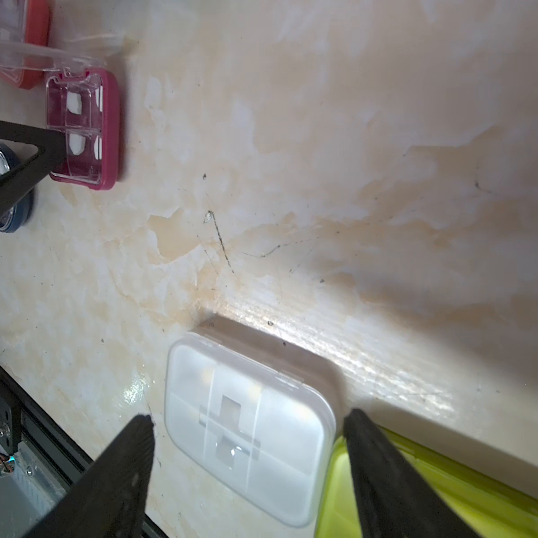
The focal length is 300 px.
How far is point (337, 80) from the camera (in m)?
0.13
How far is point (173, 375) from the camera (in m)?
0.18
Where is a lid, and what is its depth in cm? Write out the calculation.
Pixel: (248, 421)
Endpoints: (166, 389), (325, 469)
Size in the image = √((325 - 166)² + (469 - 389)²) = 178 px
Real size ≈ 9.7 cm
Depth = focal length × real size / size in the image = 300 × 9.7 / 178 = 16.3 cm
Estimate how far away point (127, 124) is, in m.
0.20
